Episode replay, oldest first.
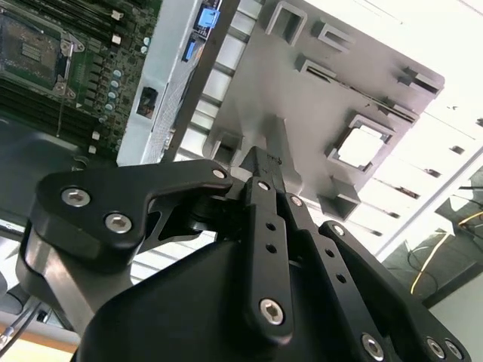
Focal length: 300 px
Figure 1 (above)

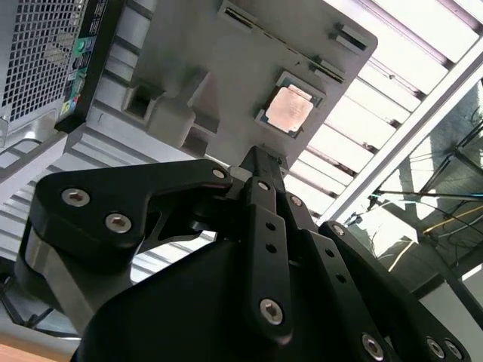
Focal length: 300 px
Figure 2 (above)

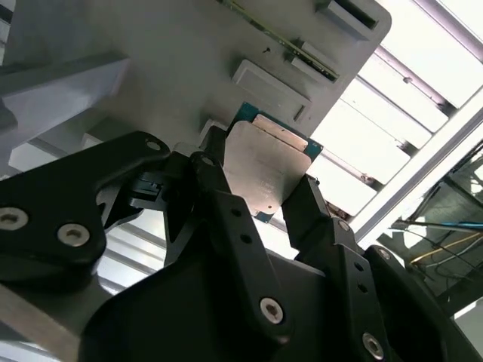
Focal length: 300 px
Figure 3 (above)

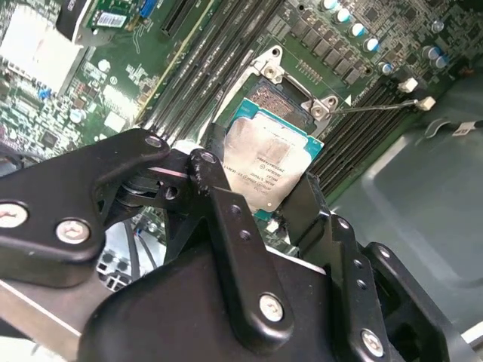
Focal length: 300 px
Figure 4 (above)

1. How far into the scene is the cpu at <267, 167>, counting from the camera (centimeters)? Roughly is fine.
About 15 centimetres
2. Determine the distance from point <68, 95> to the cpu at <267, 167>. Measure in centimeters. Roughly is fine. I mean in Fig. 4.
About 17 centimetres
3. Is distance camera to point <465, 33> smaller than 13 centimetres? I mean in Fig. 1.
Nope
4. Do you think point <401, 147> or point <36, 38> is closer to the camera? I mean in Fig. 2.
Point <36, 38>
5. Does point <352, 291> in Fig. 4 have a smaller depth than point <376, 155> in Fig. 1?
Yep
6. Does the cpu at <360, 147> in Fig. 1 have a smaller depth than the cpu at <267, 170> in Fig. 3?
Nope
